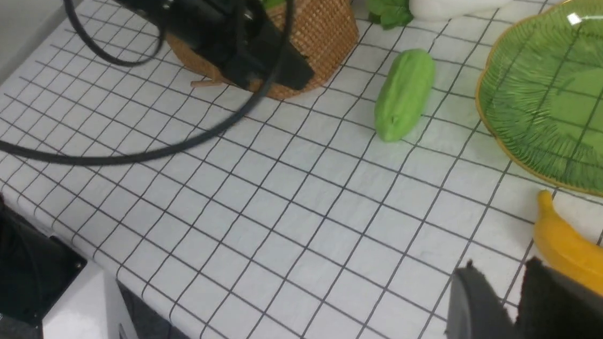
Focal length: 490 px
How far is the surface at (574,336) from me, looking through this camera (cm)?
9.4
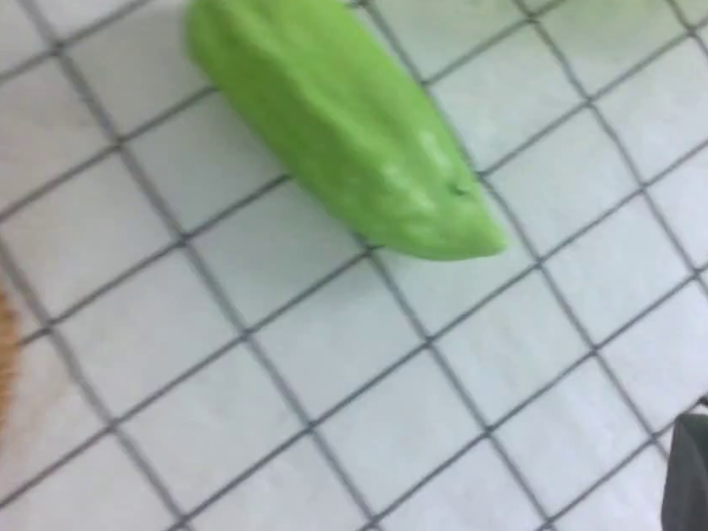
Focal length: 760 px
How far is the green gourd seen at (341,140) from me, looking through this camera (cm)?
24.4
